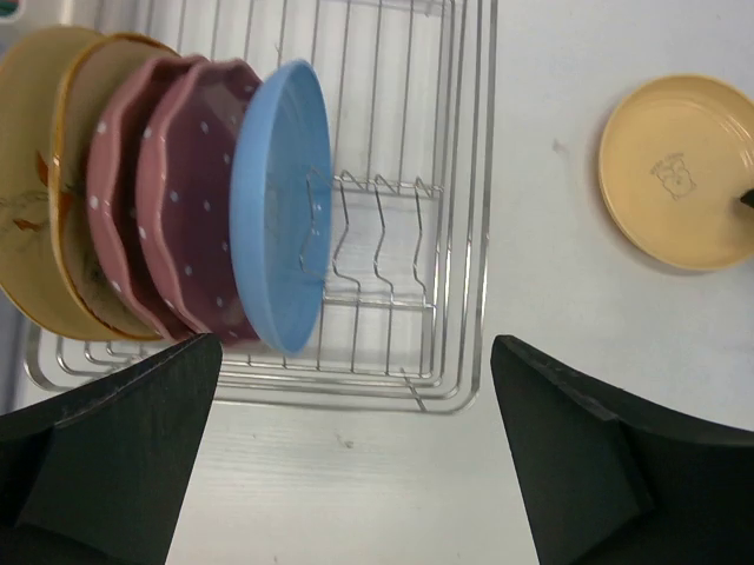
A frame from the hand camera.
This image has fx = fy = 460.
| lateral correction for the dish rack at (404, 67) | Right. |
| the blue plate at (297, 205) L-R distance from jaws | Left 5.0 cm. |
| the speckled plate at (192, 132) left or right of hand | Left. |
| the blue plate at (297, 205) depth from viewpoint | 34.0 cm. |
